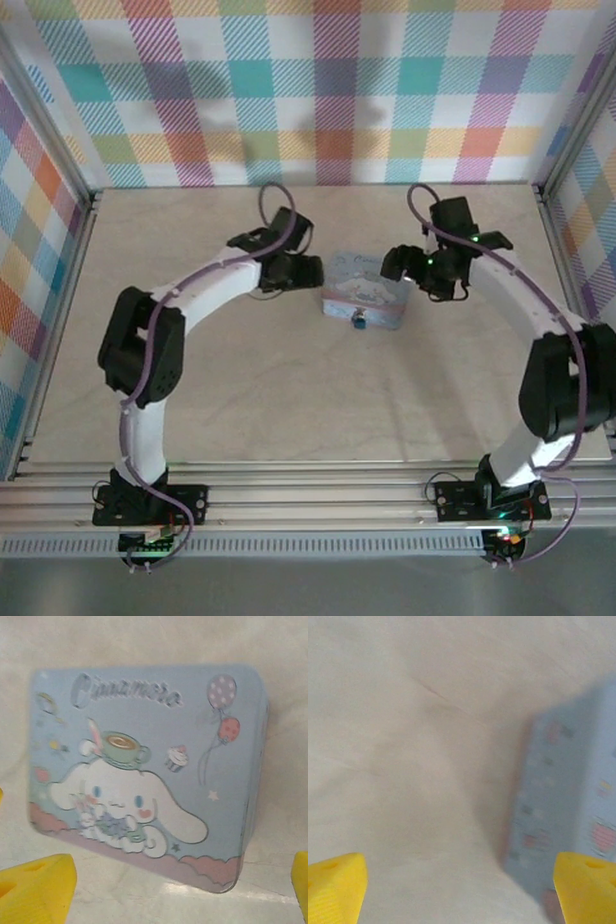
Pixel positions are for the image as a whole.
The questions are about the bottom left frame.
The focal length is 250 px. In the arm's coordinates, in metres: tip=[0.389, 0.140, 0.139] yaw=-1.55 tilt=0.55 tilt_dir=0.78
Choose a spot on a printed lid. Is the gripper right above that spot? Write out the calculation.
Printed lid: pixel (150, 760)
Where the gripper would land: (219, 827)
Error right in the image ≈ -0.042 m
Error up in the image ≈ 0.038 m
Image right, in the arm's axes = (cos(yaw), sin(yaw)) = (cos(-1.55), sin(-1.55)) = (0.021, -1.000)
Image up, in the arm's axes = (-sin(yaw), cos(yaw)) = (1.000, 0.021)
Move = error right × image right + error up × image up = -0.042 × (0.021, -1.000) + 0.038 × (1.000, 0.021) = (0.037, 0.043) m
Target = tip + move = (0.389, 0.140) + (0.037, 0.043) = (0.426, 0.183) m
Distance to move = √(0.037² + 0.043²) = 0.057 m
Lined up (within 0.02 m)? 0.057 ≥ 0.02, so no
